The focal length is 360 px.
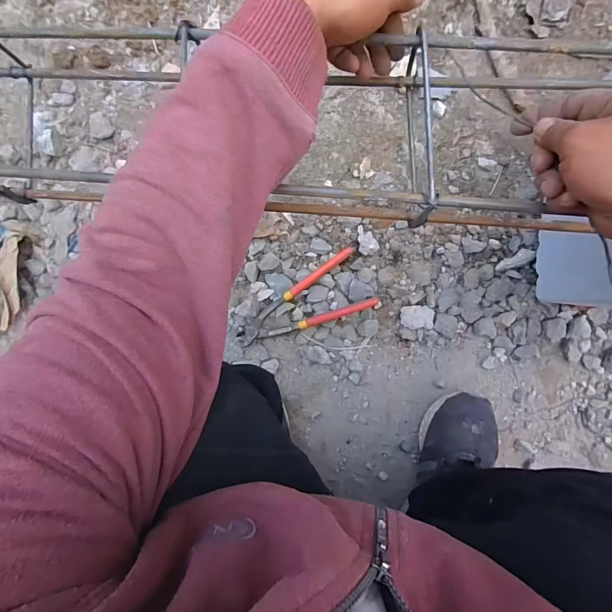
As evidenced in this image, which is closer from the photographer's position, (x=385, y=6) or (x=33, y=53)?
(x=385, y=6)

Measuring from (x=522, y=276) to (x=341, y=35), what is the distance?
43.6 cm

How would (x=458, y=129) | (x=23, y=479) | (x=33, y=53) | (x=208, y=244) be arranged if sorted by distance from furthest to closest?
(x=33, y=53) > (x=458, y=129) > (x=208, y=244) > (x=23, y=479)

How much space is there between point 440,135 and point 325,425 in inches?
18.76

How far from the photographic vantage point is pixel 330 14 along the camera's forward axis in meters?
0.23

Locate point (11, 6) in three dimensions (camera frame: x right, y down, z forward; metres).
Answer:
(-0.467, -0.474, 0.578)

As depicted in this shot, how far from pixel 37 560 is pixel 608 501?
0.976 ft

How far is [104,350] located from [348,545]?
0.16 m

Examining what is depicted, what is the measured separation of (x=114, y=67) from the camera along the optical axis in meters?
0.57

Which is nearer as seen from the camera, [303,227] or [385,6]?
[385,6]

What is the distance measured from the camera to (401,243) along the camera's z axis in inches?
21.71

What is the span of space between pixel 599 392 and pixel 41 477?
67.2 cm

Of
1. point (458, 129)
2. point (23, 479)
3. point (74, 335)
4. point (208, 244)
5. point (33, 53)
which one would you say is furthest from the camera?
point (33, 53)

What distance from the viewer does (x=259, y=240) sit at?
54.9 centimetres

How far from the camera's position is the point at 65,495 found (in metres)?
0.15

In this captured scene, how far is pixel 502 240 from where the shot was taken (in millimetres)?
531

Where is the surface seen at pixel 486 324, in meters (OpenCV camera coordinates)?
(0.272, 0.028, 0.550)

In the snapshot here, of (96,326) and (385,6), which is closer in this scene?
(96,326)

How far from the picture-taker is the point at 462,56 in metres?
0.52

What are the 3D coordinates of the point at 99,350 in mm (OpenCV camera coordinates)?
(-107, 23, 188)

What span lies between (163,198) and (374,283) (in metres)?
0.39

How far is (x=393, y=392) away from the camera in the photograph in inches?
22.43

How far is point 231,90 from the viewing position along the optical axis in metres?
0.21
